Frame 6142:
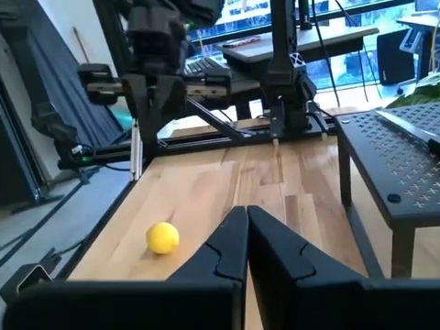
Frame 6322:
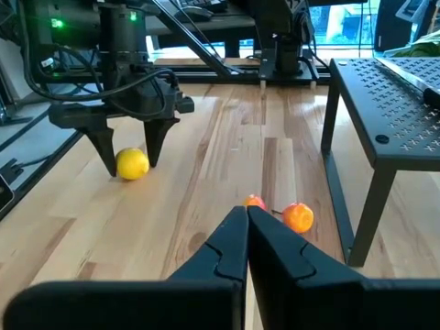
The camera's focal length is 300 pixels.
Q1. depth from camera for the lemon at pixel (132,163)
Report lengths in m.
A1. 0.40 metres

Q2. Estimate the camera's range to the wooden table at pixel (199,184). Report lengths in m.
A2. 0.40 metres

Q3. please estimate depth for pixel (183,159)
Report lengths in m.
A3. 0.45 metres

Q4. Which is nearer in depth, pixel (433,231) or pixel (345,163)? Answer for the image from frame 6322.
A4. pixel (433,231)

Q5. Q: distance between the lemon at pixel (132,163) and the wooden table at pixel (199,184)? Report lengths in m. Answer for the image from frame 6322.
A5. 0.09 metres

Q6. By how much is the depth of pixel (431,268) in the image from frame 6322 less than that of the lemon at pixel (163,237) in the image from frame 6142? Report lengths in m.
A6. 0.13 metres

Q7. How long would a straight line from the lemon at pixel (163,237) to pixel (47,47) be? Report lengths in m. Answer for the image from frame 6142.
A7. 3.09 metres

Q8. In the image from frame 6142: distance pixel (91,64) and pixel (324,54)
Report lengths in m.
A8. 0.82 metres

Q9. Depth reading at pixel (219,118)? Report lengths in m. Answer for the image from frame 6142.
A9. 0.69 metres

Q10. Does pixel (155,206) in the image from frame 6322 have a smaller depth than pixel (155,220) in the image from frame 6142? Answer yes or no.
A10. yes

